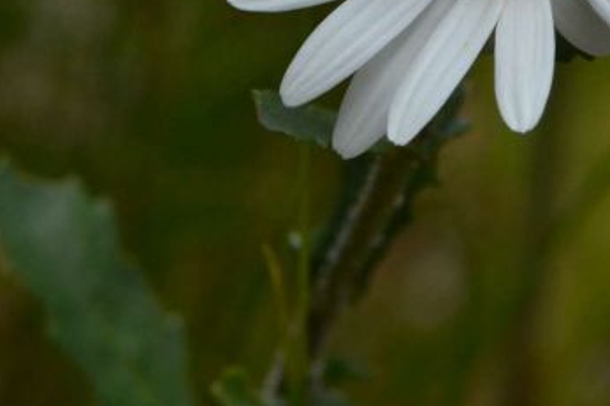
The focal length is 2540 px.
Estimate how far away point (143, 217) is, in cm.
28.4
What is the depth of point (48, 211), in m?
0.211
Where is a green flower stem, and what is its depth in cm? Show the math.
Position in the image: (368, 225)
Opposite edges: (305, 380), (459, 92)
Size in pixels = √((459 - 305)² + (380 - 92)²) = 327 px
Actual size ≈ 2.5 cm
Depth = focal length · actual size / size in pixels = 2540 · 2.5 / 327 = 19.4 cm
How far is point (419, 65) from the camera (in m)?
0.183
